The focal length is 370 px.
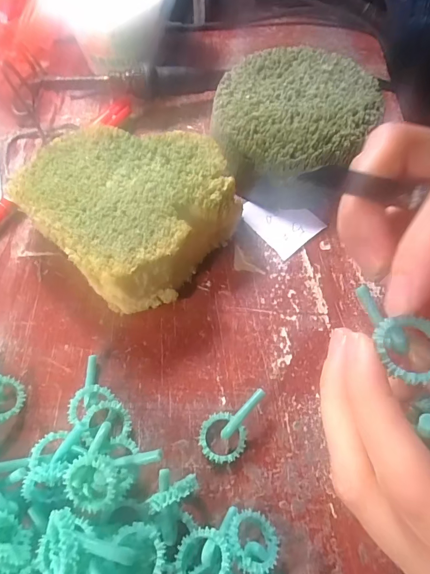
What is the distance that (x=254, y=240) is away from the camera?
221 mm

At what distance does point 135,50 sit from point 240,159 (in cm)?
14.0

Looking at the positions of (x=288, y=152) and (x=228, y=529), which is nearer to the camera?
(x=228, y=529)

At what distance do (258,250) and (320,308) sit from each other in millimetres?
50

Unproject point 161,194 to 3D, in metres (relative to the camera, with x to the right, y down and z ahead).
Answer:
(-0.027, -0.047, 0.186)

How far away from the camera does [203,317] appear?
0.653 ft

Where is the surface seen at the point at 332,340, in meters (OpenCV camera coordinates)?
(0.042, 0.019, 0.128)

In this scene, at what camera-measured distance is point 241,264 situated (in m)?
0.214

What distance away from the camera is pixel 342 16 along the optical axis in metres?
0.320

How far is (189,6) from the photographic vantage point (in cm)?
31.1

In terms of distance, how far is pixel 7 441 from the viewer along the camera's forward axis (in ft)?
0.567

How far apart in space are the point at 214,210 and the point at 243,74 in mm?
104

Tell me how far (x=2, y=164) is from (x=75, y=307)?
12.9 cm

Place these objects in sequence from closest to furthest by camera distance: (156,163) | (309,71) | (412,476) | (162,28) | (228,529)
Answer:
(412,476) → (228,529) → (156,163) → (309,71) → (162,28)

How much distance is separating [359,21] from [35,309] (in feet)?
1.149

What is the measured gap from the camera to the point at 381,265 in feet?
0.389

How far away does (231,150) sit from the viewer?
219 millimetres

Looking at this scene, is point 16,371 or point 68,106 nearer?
point 16,371

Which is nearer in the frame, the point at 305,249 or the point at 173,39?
the point at 305,249

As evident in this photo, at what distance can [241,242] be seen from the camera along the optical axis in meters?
0.221

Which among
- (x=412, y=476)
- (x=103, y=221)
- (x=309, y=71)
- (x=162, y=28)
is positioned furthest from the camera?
(x=162, y=28)

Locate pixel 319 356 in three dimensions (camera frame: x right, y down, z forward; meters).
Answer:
(0.053, 0.035, 0.186)

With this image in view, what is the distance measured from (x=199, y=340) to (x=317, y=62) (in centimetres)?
18.9
